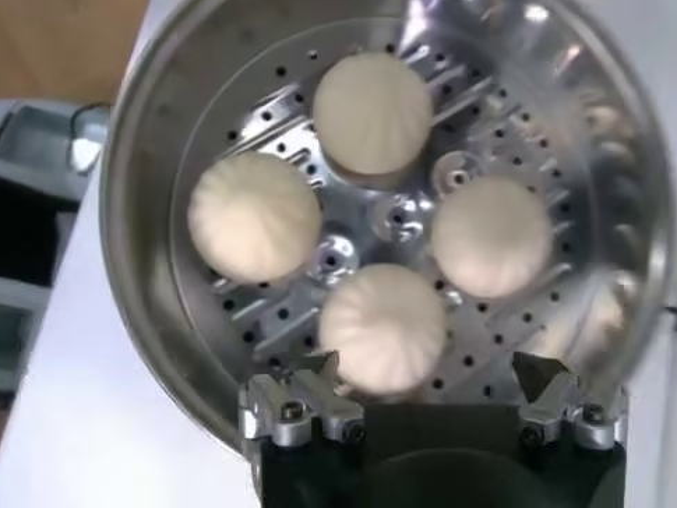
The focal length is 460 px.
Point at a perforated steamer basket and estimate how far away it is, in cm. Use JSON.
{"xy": [545, 120], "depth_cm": 31.8}
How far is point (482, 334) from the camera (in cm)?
30.0
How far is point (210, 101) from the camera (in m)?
0.291
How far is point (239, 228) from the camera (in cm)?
24.7
